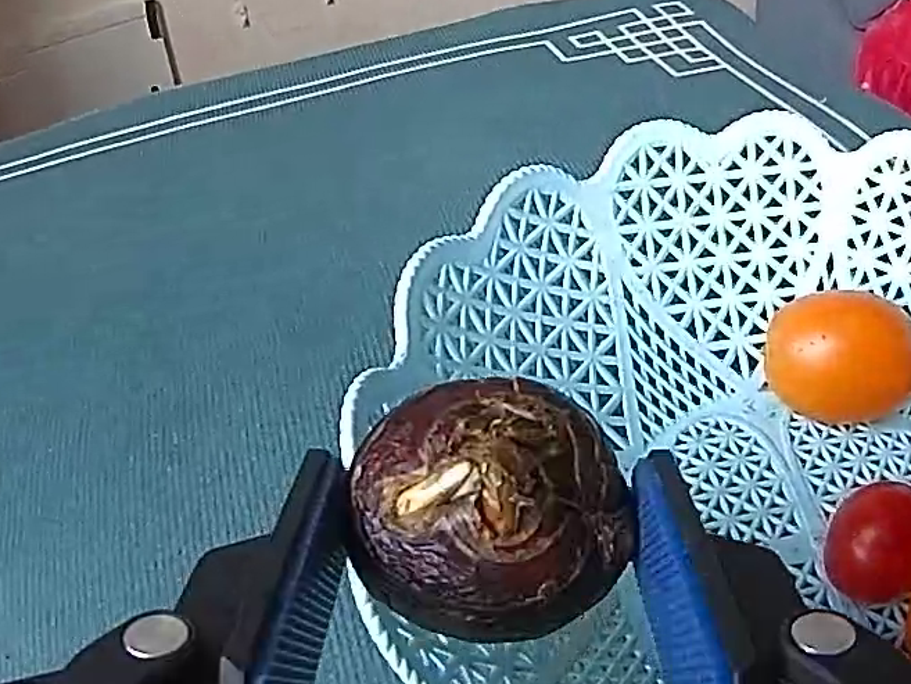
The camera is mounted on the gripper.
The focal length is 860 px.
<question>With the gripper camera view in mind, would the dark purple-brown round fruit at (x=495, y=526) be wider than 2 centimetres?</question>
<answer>Yep</answer>
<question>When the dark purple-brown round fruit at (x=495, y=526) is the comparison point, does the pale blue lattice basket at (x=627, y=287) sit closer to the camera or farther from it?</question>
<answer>farther</answer>
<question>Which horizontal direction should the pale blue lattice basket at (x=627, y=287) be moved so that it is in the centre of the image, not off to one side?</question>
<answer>left</answer>
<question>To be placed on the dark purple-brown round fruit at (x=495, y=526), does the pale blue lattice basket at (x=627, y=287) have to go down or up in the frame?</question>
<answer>down</answer>
